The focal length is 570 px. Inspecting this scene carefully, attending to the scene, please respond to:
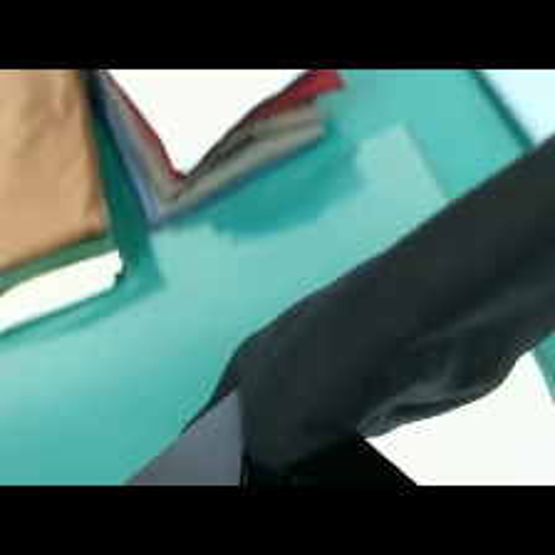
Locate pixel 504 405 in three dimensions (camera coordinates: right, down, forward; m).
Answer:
(0.207, 0.076, 0.447)

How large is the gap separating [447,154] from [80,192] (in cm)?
34.9

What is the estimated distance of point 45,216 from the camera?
0.511m

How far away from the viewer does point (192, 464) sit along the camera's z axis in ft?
0.367

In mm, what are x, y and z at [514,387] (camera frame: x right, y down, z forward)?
(216, 63, 450)

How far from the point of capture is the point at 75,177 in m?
0.529

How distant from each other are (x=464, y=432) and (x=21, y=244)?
404mm

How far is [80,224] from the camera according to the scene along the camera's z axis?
1.678 feet

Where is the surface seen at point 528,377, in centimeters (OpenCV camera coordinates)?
(22.8, 5.5, 45.0)

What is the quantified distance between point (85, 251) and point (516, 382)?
384 mm

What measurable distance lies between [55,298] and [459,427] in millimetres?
366

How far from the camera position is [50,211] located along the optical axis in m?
0.512

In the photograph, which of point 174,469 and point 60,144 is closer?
point 174,469

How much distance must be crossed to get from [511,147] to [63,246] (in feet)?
1.394

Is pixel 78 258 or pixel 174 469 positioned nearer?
pixel 174 469

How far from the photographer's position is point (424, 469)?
439 mm

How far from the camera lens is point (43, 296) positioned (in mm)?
520

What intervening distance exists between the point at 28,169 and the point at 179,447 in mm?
468

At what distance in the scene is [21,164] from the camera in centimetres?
52.1

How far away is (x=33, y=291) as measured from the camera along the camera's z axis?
0.519 metres

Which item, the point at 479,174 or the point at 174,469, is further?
the point at 479,174
